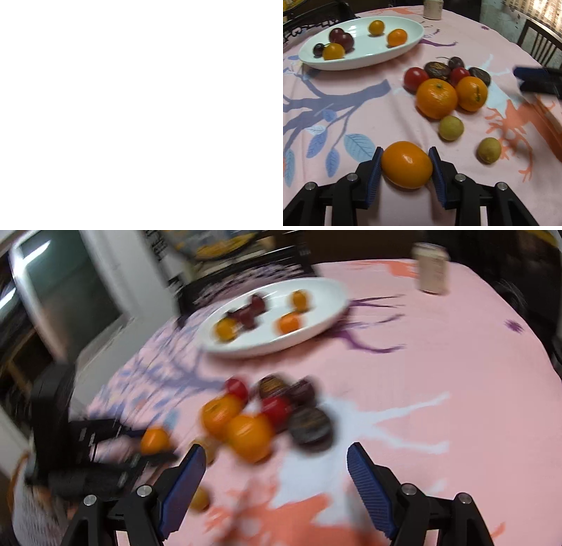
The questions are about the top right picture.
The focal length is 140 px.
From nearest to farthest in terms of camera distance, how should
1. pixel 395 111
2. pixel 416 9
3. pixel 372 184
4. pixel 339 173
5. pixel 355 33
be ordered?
pixel 372 184 → pixel 339 173 → pixel 395 111 → pixel 355 33 → pixel 416 9

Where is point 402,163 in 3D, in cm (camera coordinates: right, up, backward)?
(-1.3, -3.4, -9.2)

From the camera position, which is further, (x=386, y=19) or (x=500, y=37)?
(x=500, y=37)

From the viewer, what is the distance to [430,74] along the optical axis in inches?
7.38

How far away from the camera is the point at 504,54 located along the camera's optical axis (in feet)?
0.983

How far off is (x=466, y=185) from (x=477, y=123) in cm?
10.5

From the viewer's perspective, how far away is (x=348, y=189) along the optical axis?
6.0cm

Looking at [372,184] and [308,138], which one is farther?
[308,138]

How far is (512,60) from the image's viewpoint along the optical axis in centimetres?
28.9

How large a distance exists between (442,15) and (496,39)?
248 millimetres

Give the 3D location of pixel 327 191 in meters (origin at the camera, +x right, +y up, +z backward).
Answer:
(-0.052, -0.046, -0.059)

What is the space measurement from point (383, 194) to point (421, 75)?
13.5cm

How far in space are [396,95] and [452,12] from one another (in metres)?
0.589

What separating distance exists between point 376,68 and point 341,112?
93 millimetres

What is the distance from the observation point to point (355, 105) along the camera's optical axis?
6.21 inches

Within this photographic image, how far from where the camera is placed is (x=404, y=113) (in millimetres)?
159

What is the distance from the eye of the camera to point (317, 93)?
0.162m

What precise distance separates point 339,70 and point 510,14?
163.7 centimetres

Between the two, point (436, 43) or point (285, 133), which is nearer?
point (285, 133)

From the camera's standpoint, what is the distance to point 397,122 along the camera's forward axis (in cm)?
15.1

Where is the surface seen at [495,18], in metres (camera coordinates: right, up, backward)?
(0.837, 1.015, -1.172)

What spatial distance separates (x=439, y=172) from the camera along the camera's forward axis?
3.45 inches

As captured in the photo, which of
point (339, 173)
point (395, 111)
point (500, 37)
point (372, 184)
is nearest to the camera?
point (372, 184)
